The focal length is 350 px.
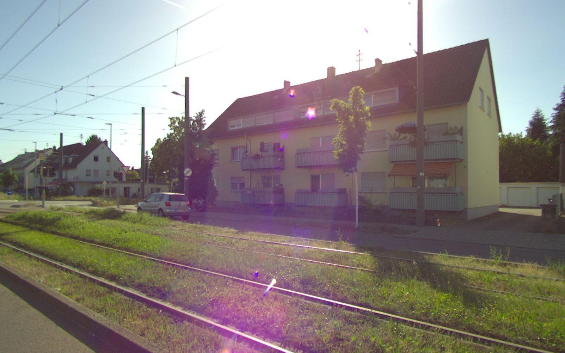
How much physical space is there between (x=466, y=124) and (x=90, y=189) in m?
66.0

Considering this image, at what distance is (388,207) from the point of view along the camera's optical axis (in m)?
23.1

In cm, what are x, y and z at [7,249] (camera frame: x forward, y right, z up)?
(788, -635, -165)

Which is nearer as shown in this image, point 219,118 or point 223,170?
point 223,170

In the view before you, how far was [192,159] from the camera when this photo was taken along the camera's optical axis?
3058 cm

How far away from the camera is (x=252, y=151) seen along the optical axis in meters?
31.0

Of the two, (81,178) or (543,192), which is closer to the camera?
(543,192)

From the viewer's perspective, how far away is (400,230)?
46.3 feet

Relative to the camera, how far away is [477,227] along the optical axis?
15994 mm

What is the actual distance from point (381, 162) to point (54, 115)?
784 inches

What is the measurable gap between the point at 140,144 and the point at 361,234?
1139 inches

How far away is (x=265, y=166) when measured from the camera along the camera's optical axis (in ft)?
92.2

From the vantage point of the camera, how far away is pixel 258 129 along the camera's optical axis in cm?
3087

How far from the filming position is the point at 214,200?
1174 inches

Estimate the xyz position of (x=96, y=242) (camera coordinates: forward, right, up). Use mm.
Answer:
(9456, -5113, -1755)

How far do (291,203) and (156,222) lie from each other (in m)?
14.3

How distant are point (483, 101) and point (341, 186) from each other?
1103 cm

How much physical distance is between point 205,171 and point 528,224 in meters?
22.7

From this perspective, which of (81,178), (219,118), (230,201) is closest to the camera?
(230,201)

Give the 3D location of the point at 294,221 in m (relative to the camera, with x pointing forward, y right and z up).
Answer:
(19.51, 0.65, -2.41)

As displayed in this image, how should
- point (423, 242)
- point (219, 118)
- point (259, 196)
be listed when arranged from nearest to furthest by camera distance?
point (423, 242) < point (259, 196) < point (219, 118)

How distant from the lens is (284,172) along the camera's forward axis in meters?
28.7

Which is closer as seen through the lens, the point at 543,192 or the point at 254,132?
the point at 254,132
